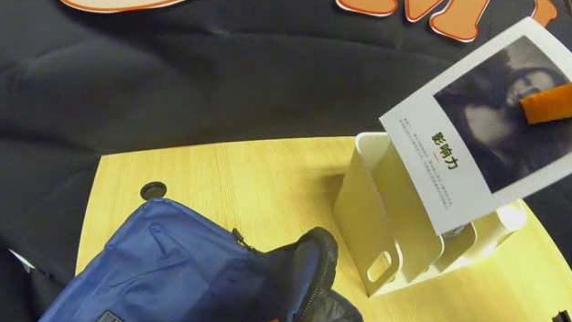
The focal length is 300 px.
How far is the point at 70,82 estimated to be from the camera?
418mm

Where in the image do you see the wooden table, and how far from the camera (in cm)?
(248, 180), 62.8 cm

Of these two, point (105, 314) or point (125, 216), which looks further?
point (125, 216)

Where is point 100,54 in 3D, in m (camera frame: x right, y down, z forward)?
(-0.313, -0.226, 0.404)

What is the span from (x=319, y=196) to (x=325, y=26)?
38.9cm

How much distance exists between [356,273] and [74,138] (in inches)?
26.17

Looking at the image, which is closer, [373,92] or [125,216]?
[125,216]

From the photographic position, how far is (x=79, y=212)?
648mm

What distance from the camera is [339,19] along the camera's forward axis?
0.464m

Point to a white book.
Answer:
(485,135)

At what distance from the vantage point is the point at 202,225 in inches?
15.09

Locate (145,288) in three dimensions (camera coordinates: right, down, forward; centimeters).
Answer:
(-17.6, 17.2, 30.0)

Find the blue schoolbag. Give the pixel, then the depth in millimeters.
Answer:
(156, 301), 293 millimeters

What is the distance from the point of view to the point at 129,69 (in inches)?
17.97

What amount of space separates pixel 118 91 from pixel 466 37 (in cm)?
75.9

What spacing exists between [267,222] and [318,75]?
1.155ft

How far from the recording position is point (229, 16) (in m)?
0.418

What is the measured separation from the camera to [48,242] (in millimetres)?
612

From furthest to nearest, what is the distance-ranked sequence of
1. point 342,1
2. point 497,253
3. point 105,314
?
1. point 497,253
2. point 342,1
3. point 105,314

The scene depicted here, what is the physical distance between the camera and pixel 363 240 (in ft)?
1.525

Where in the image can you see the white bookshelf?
(381, 236)
